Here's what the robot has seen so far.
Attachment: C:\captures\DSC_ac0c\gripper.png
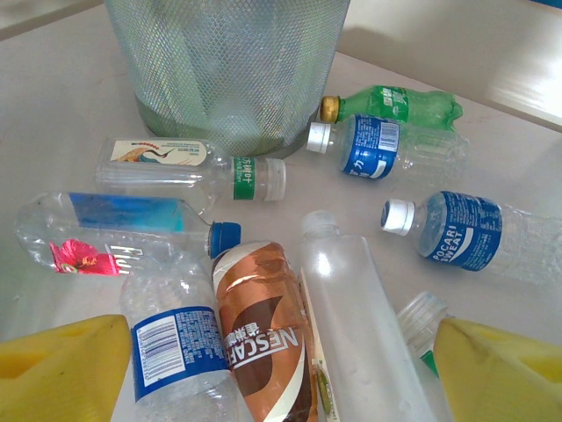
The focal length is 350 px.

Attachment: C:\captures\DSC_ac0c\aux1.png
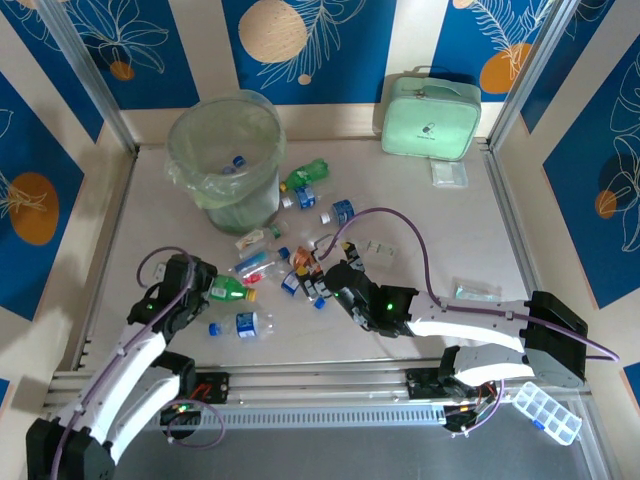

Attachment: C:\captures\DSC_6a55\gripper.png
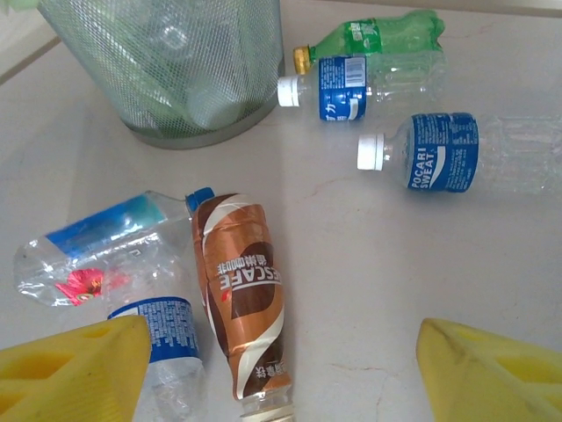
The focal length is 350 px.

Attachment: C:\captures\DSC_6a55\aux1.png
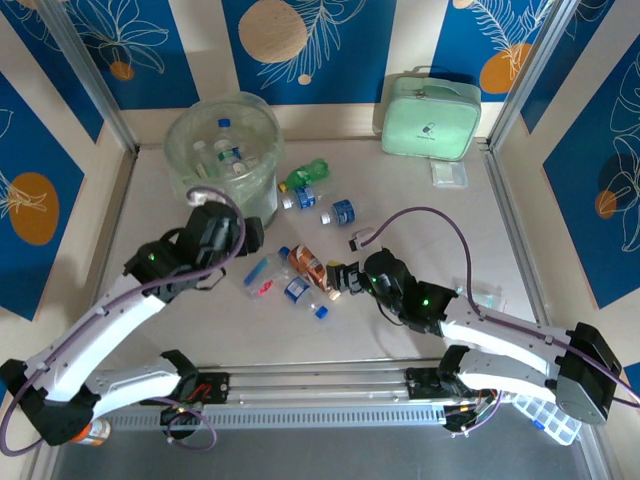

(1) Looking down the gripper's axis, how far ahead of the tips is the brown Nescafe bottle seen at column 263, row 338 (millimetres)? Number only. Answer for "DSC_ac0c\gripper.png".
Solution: 81
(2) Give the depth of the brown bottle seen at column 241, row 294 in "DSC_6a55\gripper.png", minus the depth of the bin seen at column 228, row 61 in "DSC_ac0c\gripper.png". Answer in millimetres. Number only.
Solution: -54
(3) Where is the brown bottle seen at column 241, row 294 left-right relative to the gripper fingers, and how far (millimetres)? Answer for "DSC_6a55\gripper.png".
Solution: left: 26
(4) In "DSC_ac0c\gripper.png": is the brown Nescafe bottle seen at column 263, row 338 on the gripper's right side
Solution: nope
